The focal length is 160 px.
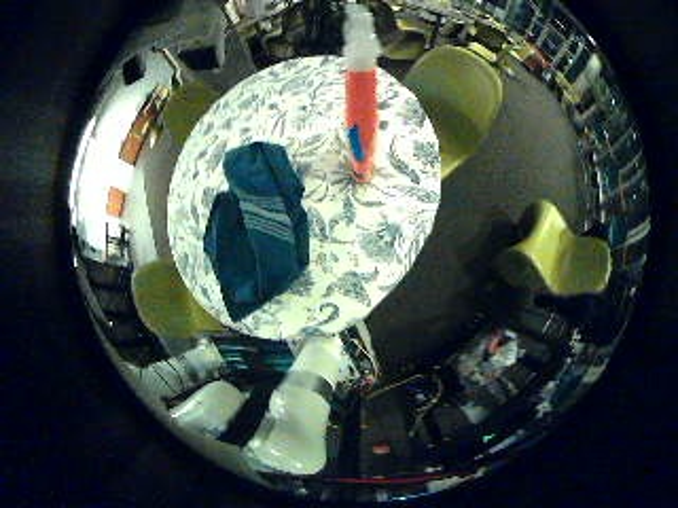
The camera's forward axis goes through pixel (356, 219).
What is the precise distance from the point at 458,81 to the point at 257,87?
80.0 cm

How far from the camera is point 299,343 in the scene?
302 millimetres

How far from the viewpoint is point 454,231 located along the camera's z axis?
3.630ft

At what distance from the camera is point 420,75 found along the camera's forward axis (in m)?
0.558

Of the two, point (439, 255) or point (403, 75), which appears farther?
point (403, 75)

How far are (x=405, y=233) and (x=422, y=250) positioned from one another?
2.933 feet

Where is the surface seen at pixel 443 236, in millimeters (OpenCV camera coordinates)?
(618, 176, 1105)

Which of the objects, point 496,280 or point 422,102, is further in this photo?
point 496,280

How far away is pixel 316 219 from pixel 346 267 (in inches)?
4.53

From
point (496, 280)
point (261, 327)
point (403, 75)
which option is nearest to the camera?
point (261, 327)

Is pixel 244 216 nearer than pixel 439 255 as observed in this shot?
Yes

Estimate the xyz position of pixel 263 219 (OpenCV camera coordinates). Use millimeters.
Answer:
(-163, 11, 240)

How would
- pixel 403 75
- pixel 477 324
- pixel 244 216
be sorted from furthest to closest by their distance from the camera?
pixel 403 75 > pixel 477 324 > pixel 244 216

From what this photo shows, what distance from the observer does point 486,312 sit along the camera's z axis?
0.977 meters

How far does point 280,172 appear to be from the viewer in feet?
0.895

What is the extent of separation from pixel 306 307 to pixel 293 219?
18.2 centimetres

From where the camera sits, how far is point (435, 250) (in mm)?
1091

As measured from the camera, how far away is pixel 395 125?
1.194ft

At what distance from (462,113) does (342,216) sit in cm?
68.9

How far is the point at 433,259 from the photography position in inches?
42.60

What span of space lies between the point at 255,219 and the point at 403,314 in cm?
117.8

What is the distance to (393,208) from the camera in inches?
12.66

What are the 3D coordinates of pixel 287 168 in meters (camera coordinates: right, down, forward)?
(-0.156, -0.093, 0.309)
